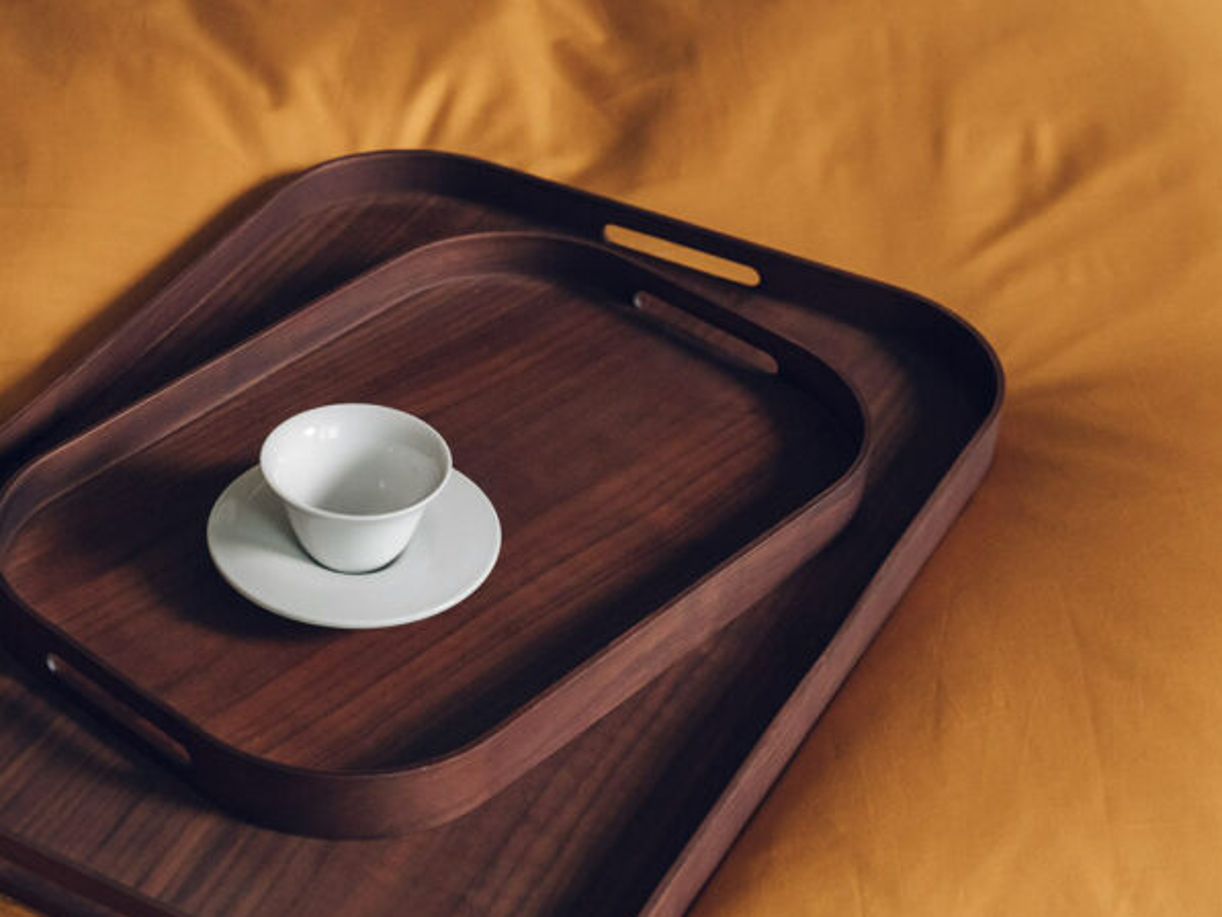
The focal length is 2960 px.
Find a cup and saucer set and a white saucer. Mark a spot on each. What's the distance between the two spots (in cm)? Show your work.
Cup and saucer set: at (353, 520), depth ≈ 118.8 cm
White saucer: at (369, 594), depth ≈ 121.3 cm
Gap in the image plane ≈ 3.0 cm
Depth gap = 121.3 - 118.8 = 2.5 cm
Distance = sqrt(gap in the image plane^2 + depth gap^2) = sqrt(3.0^2 + 2.5^2) = 3.9 cm
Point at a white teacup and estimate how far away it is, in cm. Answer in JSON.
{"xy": [357, 482], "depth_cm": 124.3}
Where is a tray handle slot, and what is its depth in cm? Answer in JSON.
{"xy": [76, 907], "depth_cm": 113.5}
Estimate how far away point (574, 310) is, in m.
1.40
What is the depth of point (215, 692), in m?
1.20
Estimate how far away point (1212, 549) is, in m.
1.23
